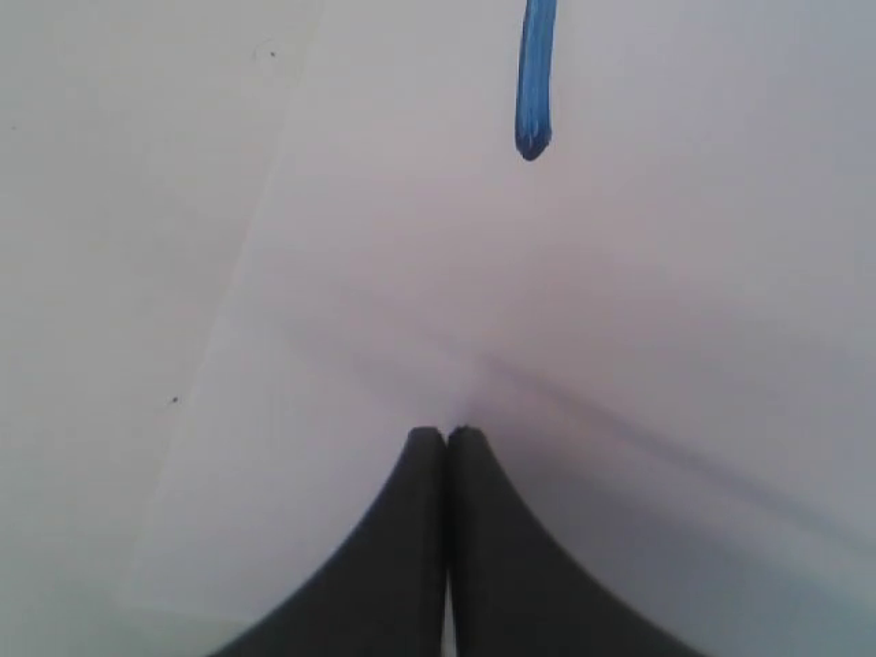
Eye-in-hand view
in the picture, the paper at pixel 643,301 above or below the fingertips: above
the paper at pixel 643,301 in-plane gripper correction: 4cm to the right, 2cm up
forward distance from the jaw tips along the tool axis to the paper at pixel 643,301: 4cm
